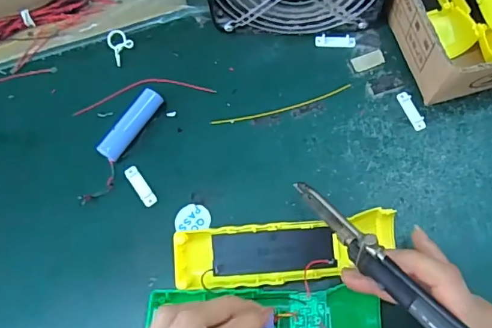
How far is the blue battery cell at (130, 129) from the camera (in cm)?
38.8
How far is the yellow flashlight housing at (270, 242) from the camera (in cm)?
34.4
